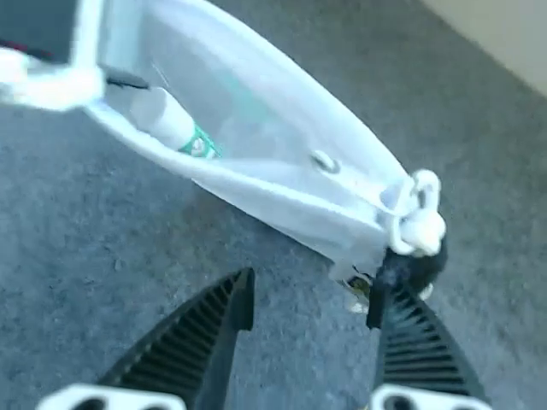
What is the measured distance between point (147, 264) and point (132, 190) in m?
0.07

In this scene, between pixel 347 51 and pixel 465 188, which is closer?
pixel 465 188

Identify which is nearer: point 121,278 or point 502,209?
point 121,278

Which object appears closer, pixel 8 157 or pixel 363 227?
pixel 363 227

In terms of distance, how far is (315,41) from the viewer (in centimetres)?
44.4

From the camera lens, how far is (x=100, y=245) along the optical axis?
28.6cm

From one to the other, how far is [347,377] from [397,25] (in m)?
0.42

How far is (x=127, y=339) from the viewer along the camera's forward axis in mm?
251

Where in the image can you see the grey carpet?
[102, 255]

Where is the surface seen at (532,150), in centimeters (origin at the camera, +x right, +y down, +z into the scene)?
(23.8, -5.2, 37.0)

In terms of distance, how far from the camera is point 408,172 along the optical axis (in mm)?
344

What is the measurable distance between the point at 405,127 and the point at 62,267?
316 millimetres

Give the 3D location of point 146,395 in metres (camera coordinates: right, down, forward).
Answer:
(-0.026, 0.036, 0.073)

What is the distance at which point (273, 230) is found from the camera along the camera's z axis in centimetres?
30.3

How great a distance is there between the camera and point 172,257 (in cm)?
28.4

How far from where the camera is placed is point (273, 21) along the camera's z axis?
0.46 m

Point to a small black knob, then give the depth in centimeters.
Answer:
(411,265), 11.8 centimeters

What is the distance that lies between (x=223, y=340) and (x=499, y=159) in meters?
0.35

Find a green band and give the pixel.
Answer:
[202, 143]

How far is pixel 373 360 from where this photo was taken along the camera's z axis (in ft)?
0.83
